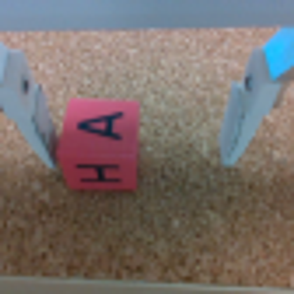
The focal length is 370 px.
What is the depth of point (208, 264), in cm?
16.5
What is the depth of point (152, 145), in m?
0.199
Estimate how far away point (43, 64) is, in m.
0.231
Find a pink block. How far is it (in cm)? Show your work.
Location: (96, 148)
Opposite edges: (61, 143), (138, 143)
Apparent span = 138 - 61 = 77 px
Actual span ≈ 3.2 cm
Distance from the camera = focal length · actual span / apparent span = 370 · 3.2 / 77 = 15.4 cm
